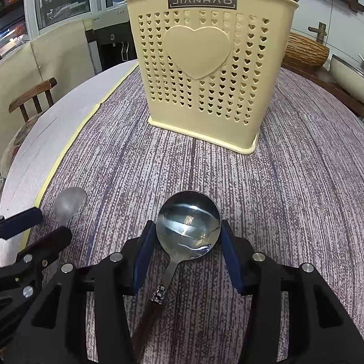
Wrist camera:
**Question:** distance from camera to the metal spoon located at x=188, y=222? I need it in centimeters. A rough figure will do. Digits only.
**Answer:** 11

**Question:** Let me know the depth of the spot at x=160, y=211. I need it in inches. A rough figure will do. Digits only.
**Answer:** 5

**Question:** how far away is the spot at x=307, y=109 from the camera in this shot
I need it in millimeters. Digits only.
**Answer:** 237

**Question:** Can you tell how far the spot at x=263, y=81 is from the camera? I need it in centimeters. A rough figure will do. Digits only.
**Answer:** 10

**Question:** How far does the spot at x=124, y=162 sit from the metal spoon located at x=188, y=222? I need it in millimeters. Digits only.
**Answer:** 100

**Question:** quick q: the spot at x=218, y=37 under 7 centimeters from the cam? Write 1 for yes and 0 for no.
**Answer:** 0

